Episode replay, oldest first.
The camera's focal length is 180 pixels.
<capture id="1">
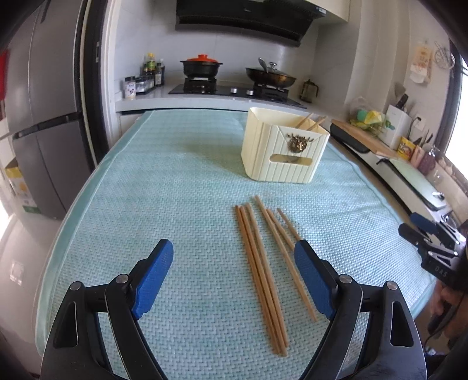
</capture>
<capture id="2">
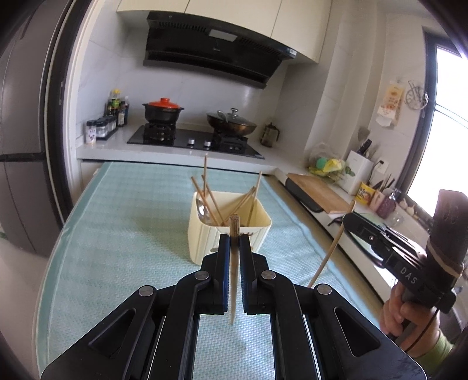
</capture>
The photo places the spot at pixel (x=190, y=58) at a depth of 35.0 in.
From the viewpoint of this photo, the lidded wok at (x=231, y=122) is 36.7 in away.
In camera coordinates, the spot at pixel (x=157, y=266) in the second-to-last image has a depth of 3.5 in.
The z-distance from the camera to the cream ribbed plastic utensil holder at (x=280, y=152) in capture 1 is 13.0 in.
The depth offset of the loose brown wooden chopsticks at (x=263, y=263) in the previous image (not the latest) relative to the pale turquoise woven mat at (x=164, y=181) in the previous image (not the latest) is -4.3 in.
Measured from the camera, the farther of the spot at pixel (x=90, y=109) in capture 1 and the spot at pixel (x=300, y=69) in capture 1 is the spot at pixel (x=300, y=69) in capture 1.
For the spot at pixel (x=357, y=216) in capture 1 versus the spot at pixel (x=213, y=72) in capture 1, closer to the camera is the spot at pixel (x=357, y=216) in capture 1.
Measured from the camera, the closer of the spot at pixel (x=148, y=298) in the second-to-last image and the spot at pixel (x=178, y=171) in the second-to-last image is the spot at pixel (x=148, y=298) in the second-to-last image.
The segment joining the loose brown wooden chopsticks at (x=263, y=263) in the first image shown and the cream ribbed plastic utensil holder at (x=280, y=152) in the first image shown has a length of 8.1 in.
